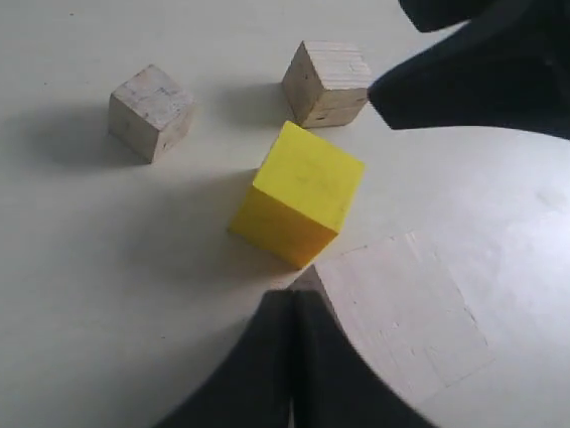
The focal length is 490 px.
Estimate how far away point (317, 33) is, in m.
0.470
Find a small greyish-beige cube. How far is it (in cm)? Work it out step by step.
Pixel: (149, 109)
Edge pixels: (119, 88), (182, 138)
Apparent size = sqrt((182 - 119)^2 + (138 - 88)^2) = 80 px
Real size ≈ 5.4 cm
Distance from the camera = focal length * real size / apparent size = 490 * 5.4 / 80 = 33.1 cm
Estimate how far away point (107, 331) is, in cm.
27.7
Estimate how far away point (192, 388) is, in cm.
27.8
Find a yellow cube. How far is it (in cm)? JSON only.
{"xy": [295, 207], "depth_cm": 28.4}
